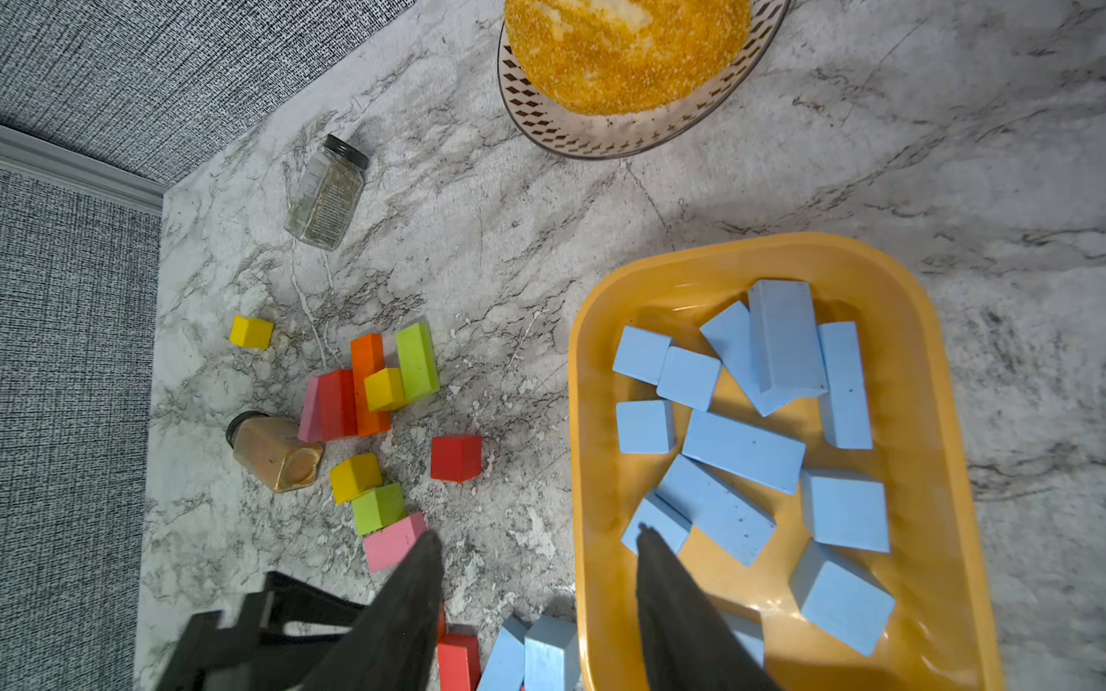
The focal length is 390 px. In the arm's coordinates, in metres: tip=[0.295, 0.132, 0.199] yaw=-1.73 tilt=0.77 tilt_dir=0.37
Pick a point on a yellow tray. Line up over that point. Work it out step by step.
Yellow tray: pixel (939, 649)
Going straight down, the gripper lands at: (661, 467)
Gap right in the image ≈ 0.118 m
Gap up in the image ≈ -0.060 m
Image right, in the arm's axes = (cos(yaw), sin(yaw)) = (cos(-1.73), sin(-1.73)) = (-0.159, -0.987)
Image up, in the arm's axes = (-sin(yaw), cos(yaw)) = (0.987, -0.159)
Move = gap right * image right + gap up * image up = 0.118 * (-0.159, -0.987) + (-0.060) * (0.987, -0.159) = (-0.078, -0.107) m
Goal = tip + move = (0.295, 0.132) + (-0.078, -0.107) = (0.217, 0.025) m
Length of the move = sqrt((-0.078)^2 + (-0.107)^2) = 0.132 m
Already lined up (within 0.02 m)? 0.132 >= 0.02, so no
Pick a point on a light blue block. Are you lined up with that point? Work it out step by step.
Light blue block: pixel (843, 404)
Going straight down, the gripper lands at: (661, 467)
Gap right in the image ≈ 0.096 m
Gap up in the image ≈ 0.038 m
Image right, in the arm's axes = (cos(yaw), sin(yaw)) = (cos(-1.73), sin(-1.73)) = (-0.159, -0.987)
Image up, in the arm's axes = (-sin(yaw), cos(yaw)) = (0.987, -0.159)
Move = gap right * image right + gap up * image up = 0.096 * (-0.159, -0.987) + 0.038 * (0.987, -0.159) = (0.022, -0.101) m
Goal = tip + move = (0.295, 0.132) + (0.022, -0.101) = (0.317, 0.031) m
Length of the move = sqrt(0.022^2 + (-0.101)^2) = 0.103 m
Lined up (within 0.02 m)? 0.103 >= 0.02, so no
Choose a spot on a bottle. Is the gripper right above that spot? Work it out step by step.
Bottle: pixel (281, 459)
Going straight down, the gripper lands at: (661, 467)
Gap right in the image ≈ -0.348 m
Gap up in the image ≈ -0.012 m (measured in the arm's xy plane; from this camera angle, the point appears above the landing spot)
Image right, in the arm's axes = (cos(yaw), sin(yaw)) = (cos(-1.73), sin(-1.73)) = (-0.159, -0.987)
Image up, in the arm's axes = (-sin(yaw), cos(yaw)) = (0.987, -0.159)
Move = gap right * image right + gap up * image up = -0.348 * (-0.159, -0.987) + (-0.012) * (0.987, -0.159) = (0.043, 0.345) m
Goal = tip + move = (0.295, 0.132) + (0.043, 0.345) = (0.338, 0.477) m
Length of the move = sqrt(0.043^2 + 0.345^2) = 0.348 m
Lined up (within 0.02 m)? 0.348 >= 0.02, so no
